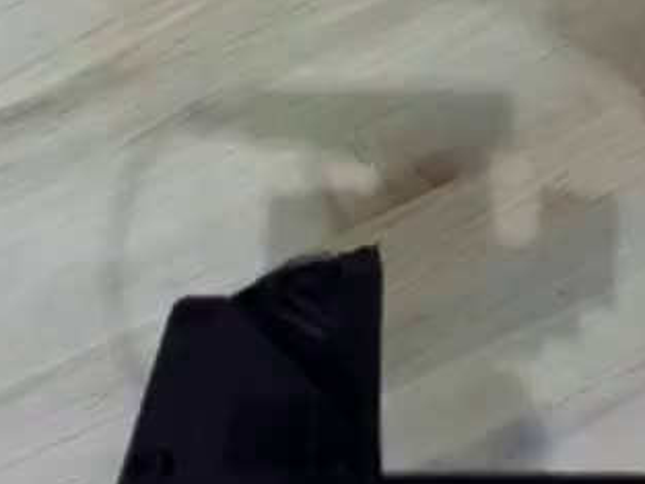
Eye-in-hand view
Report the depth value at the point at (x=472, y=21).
0.404 m
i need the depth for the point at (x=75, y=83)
0.414 m
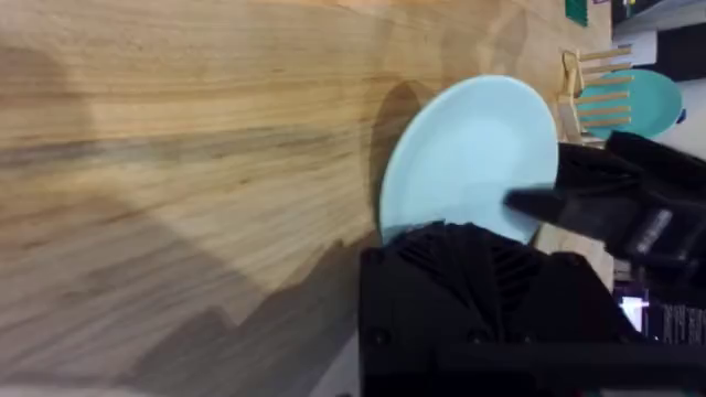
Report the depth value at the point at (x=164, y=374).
0.109 m
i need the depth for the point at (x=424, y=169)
0.190 m
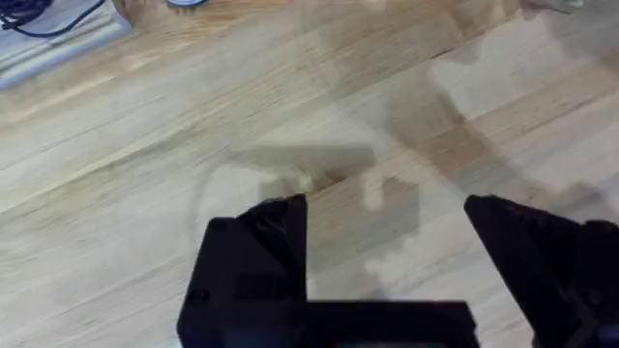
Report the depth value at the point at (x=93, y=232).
0.421 m
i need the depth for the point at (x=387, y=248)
0.430 m
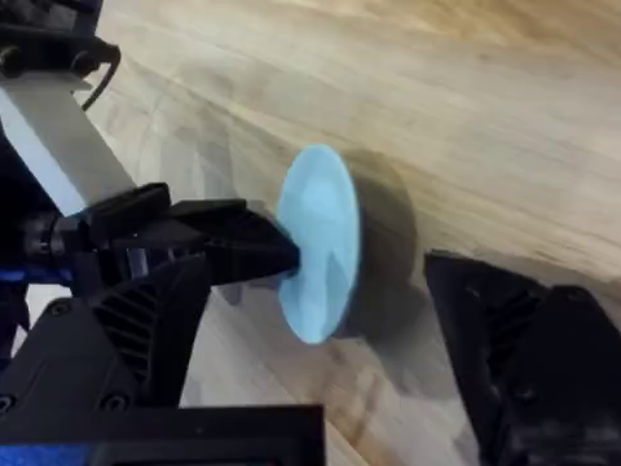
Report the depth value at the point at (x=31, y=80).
0.299 m
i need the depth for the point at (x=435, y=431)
0.237 m
